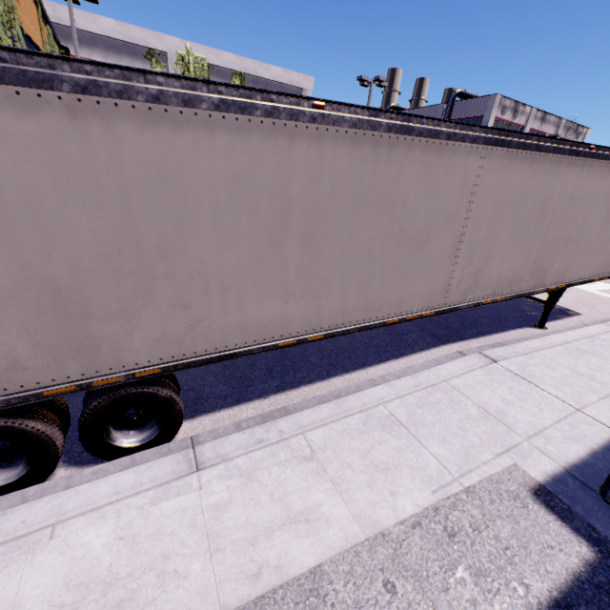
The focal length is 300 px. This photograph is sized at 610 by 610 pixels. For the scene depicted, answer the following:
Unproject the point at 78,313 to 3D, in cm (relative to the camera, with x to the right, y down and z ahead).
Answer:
(-212, 8, 286)

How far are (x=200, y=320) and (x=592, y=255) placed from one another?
8.69 m

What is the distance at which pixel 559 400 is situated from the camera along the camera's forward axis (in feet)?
14.8

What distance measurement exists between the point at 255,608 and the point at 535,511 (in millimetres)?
2743

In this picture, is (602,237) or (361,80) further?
(361,80)

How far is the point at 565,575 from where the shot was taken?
2.50m

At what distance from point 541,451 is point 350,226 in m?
3.58

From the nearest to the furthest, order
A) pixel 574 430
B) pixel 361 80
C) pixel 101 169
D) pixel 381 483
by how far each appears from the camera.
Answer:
pixel 101 169
pixel 381 483
pixel 574 430
pixel 361 80

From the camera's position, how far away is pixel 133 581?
2236mm

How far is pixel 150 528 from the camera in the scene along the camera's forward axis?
2572 mm

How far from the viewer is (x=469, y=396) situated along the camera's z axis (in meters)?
4.54

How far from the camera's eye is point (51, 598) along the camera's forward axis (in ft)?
6.91

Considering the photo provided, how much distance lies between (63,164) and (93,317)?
135 centimetres

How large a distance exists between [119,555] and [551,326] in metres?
9.82

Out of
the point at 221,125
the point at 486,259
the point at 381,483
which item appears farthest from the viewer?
the point at 486,259

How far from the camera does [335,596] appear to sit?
2.21 metres

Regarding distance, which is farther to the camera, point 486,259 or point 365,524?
point 486,259

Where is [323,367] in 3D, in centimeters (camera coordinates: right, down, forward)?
(34, 113, 551)

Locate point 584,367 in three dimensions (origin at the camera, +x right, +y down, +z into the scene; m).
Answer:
(5.09, 1.14, 5.55)

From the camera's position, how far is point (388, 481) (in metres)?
3.23

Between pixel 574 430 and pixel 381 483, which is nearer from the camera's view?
pixel 381 483

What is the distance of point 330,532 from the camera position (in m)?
2.70

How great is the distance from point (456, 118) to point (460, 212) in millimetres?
50059
